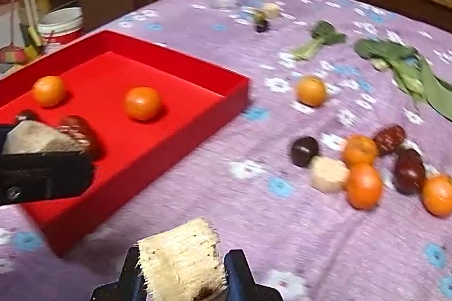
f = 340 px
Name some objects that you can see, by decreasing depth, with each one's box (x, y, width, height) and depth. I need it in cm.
white bucket: [38, 7, 44, 37]; 177.7 cm
green leafy vegetable: [291, 20, 55, 40]; 46.1 cm
dark red date: [372, 124, 34, 32]; 27.2 cm
black round fruit: [290, 136, 29, 32]; 26.8 cm
dark red date: [393, 150, 33, 45]; 23.7 cm

